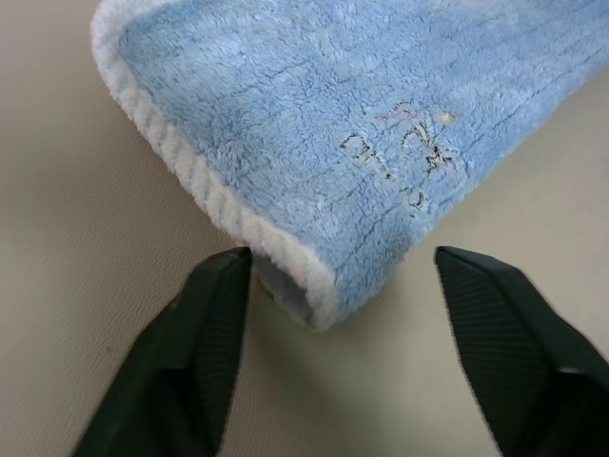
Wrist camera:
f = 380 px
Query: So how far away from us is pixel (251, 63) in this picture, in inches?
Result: 4.8in
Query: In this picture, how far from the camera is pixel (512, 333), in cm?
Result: 6.7cm
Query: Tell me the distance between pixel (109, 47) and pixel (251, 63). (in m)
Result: 0.042m
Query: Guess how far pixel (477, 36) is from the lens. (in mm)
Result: 165mm
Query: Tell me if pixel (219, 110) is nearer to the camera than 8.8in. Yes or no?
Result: Yes
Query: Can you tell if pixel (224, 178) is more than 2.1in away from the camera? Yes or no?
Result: Yes
